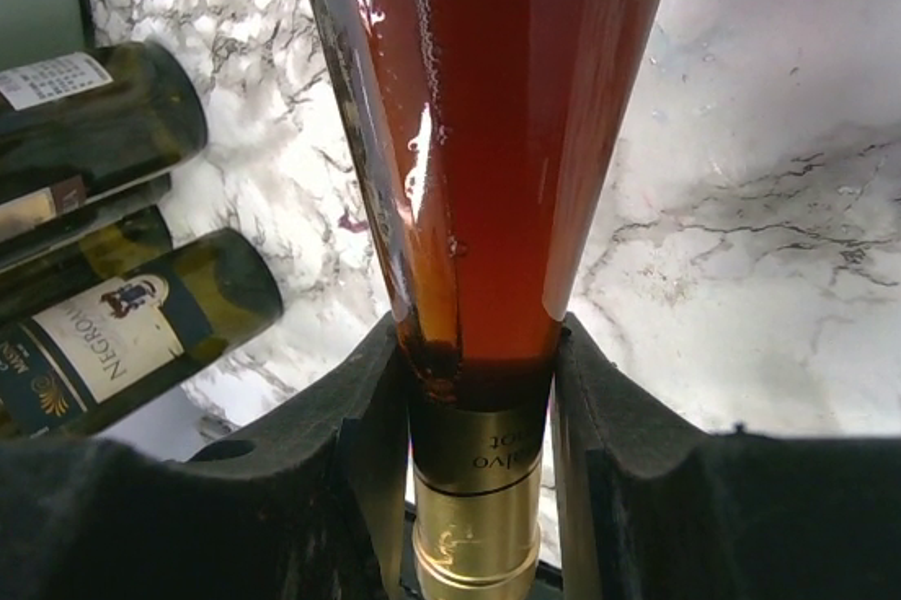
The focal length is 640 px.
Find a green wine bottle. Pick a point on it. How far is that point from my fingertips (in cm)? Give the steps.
Where the fingertips would meet: at (489, 325), depth ≈ 14.9 cm
Green wine bottle: at (82, 123), depth ≈ 31.4 cm
Forward = object depth − fingertip depth = 31.4 − 14.9 = 16.5 cm
Right of the fingertips ≈ -20.8 cm
Down from the fingertips ≈ -7.8 cm
Straight-line distance = √(forward² + right² + down²) = √(16.5² + (-20.8)² + (-7.8)²) = 27.7 cm
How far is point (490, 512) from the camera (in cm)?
12.7
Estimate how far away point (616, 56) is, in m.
0.09
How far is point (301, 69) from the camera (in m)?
0.28
